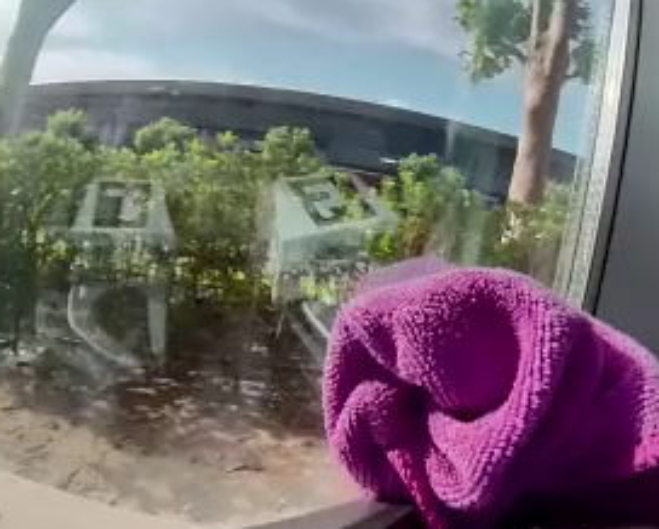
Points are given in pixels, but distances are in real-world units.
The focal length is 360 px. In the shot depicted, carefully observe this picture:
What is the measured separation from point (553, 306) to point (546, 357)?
12mm

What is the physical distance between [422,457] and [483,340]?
0.035 metres

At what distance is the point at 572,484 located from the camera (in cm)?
6.5

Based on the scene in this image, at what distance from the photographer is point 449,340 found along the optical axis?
0.079 m

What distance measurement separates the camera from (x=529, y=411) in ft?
0.210

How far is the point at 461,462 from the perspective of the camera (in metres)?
0.072

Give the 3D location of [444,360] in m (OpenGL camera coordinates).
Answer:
(0.025, -0.022, -0.079)

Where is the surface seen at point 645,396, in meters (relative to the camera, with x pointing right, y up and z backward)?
(0.070, -0.030, -0.058)

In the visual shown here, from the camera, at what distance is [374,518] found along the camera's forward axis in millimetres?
79

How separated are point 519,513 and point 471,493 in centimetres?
1.9

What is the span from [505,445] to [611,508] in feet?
0.126

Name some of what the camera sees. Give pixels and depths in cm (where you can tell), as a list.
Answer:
- glass [185,144]
- cloth [512,411]: 6.7 cm

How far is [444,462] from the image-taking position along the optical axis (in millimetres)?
78

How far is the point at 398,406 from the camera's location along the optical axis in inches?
3.42

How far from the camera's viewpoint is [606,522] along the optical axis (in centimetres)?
6.0
